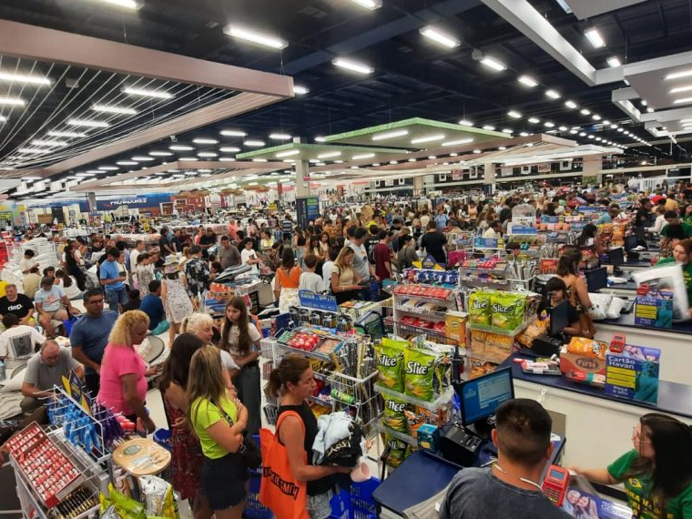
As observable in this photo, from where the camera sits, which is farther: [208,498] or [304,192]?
[304,192]

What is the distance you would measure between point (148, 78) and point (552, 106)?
16796mm

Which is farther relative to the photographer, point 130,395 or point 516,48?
point 516,48

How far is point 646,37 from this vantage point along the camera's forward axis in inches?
421

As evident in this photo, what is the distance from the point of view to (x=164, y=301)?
20.2 feet

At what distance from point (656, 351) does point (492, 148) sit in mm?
18898

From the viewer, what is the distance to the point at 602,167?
39.3m

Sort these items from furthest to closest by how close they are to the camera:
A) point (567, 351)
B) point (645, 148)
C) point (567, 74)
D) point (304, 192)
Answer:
point (645, 148)
point (304, 192)
point (567, 74)
point (567, 351)

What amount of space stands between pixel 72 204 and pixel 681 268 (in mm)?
39157

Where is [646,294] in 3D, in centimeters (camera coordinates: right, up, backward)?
(322, -38, -506)

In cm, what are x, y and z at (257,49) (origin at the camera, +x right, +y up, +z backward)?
(-186, 429, -835)

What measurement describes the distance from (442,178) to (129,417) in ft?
157

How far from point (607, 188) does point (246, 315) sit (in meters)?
29.5

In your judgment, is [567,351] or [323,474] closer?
[323,474]

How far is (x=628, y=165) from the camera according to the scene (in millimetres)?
41723

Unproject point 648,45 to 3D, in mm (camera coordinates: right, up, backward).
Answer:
(7192, 5194, -11206)

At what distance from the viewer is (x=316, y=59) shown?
8.57 m

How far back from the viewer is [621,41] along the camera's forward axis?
1090cm

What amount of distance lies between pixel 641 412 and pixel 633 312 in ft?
8.00

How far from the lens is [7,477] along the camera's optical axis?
2926 millimetres

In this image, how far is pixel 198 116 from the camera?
8555mm

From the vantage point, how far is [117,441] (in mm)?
2247

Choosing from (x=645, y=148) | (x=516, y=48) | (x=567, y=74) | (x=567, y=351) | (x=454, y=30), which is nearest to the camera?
(x=567, y=351)
